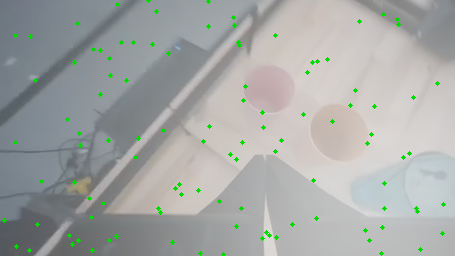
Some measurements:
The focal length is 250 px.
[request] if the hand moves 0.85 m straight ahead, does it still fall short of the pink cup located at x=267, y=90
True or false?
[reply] false
